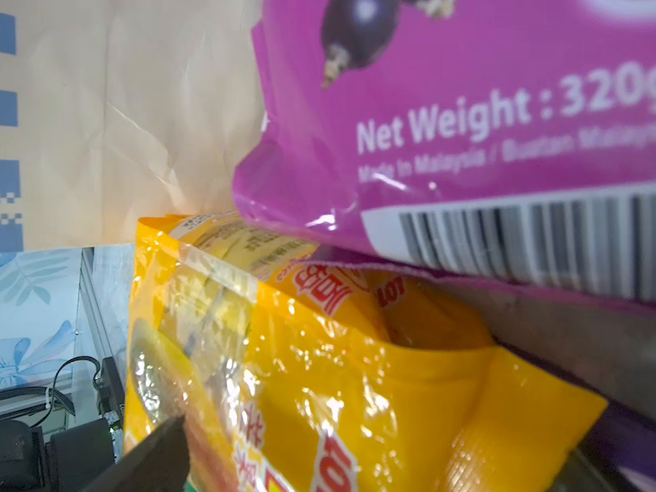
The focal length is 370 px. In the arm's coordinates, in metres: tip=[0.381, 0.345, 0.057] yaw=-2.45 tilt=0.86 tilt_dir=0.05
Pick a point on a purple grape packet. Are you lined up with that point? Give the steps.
Purple grape packet: pixel (545, 102)
Going straight down, the gripper lands at: (369, 439)
Error right in the image ≈ 0.050 m
Error up in the image ≈ 0.065 m
Image right, in the arm's axes = (cos(yaw), sin(yaw)) = (cos(-2.45), sin(-2.45)) = (-0.770, -0.638)
Image up, in the arm's axes = (-sin(yaw), cos(yaw)) = (0.638, -0.770)
Move = error right × image right + error up × image up = 0.050 × (-0.770, -0.638) + 0.065 × (0.638, -0.770) = (0.003, -0.082) m
New position = tip + move = (0.381, 0.345) + (0.003, -0.082) = (0.384, 0.263) m
Distance to move = √(0.003² + (-0.082)²) = 0.082 m
Lined up (within 0.02 m)? 0.082 ≥ 0.02, so no
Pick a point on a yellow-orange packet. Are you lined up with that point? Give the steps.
Yellow-orange packet: pixel (348, 383)
Going straight down, the gripper lands at: (369, 439)
Error right in the image ≈ 0.013 m (measured parallel to the ground, though from here the point appears left of the landing spot)
Error up in the image ≈ 0.022 m
Image right, in the arm's axes = (cos(yaw), sin(yaw)) = (cos(-2.45), sin(-2.45)) = (-0.770, -0.638)
Image up, in the arm's axes = (-sin(yaw), cos(yaw)) = (0.638, -0.770)
Move = error right × image right + error up × image up = 0.013 × (-0.770, -0.638) + 0.022 × (0.638, -0.770) = (0.004, -0.025) m
New position = tip + move = (0.381, 0.345) + (0.004, -0.025) = (0.385, 0.320) m
Distance to move = √(0.004² + (-0.025)²) = 0.025 m
Lined up (within 0.02 m)? 0.025 ≥ 0.02, so no
